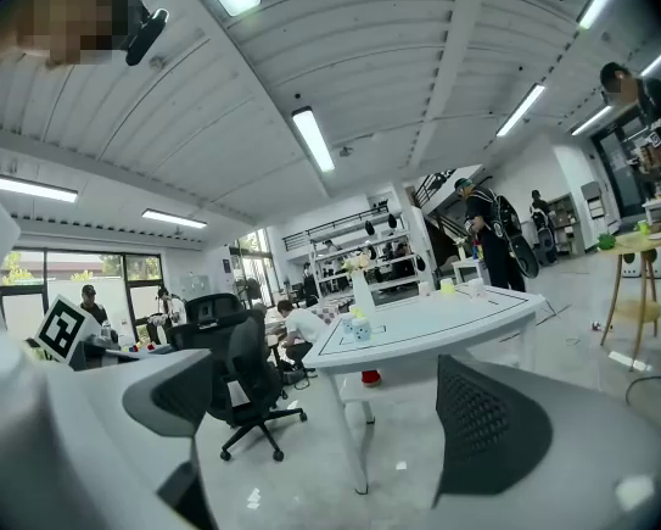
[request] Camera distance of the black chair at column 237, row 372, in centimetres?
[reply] Roughly 84.6 centimetres.
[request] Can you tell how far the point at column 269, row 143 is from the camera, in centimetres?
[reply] Roughly 207.2 centimetres.
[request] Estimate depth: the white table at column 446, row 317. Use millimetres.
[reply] Roughly 566 millimetres.
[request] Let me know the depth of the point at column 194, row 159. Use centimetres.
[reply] Roughly 182.9 centimetres.
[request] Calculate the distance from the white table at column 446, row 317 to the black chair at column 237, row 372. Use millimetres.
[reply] Roughly 1021 millimetres.
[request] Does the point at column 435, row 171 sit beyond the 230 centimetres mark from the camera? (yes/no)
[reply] Yes.
